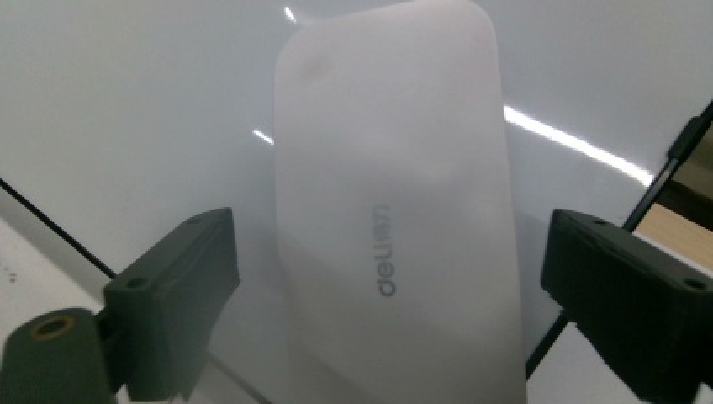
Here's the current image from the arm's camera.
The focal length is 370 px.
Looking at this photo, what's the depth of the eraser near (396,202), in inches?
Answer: 4.0 inches
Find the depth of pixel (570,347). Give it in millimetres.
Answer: 207 millimetres
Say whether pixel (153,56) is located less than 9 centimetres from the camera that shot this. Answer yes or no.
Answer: No
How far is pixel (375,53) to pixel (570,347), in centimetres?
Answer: 19.7 centimetres
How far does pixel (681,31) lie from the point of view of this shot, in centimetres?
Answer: 10.1 centimetres
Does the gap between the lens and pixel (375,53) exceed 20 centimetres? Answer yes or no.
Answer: No
